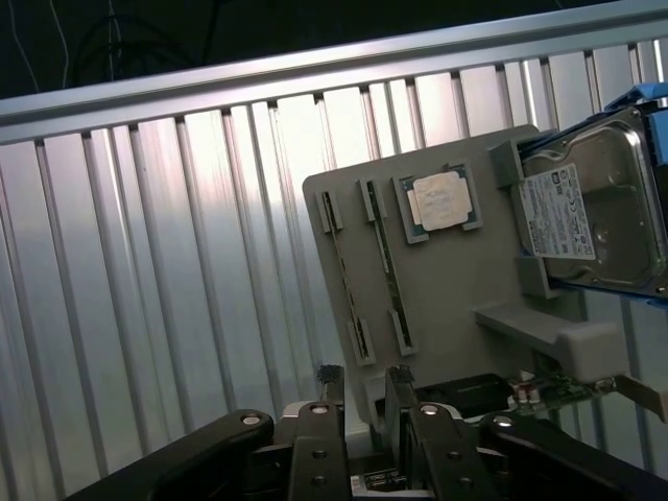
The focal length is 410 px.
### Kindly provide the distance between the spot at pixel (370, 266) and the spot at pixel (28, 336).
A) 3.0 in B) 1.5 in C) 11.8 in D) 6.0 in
C)

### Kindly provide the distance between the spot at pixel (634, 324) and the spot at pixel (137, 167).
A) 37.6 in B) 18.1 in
B)

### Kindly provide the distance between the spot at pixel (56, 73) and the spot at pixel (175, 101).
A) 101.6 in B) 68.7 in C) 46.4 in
C)

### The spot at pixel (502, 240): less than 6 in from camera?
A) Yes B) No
B)

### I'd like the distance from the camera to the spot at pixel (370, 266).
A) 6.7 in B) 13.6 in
B)

